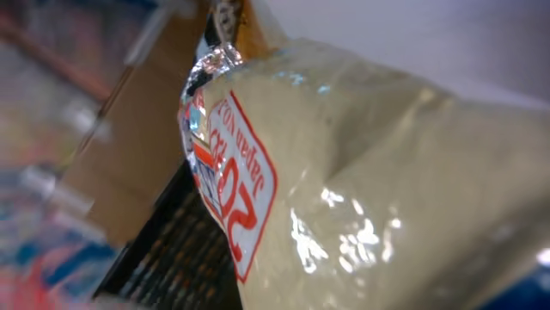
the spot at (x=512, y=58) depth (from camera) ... 0.21 meters
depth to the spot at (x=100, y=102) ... 0.86 meters
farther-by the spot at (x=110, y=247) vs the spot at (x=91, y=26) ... 0.15 meters
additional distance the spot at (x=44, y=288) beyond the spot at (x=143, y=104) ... 0.13 meters
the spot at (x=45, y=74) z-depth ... 0.83 meters
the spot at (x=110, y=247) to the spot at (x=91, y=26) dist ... 0.71 meters
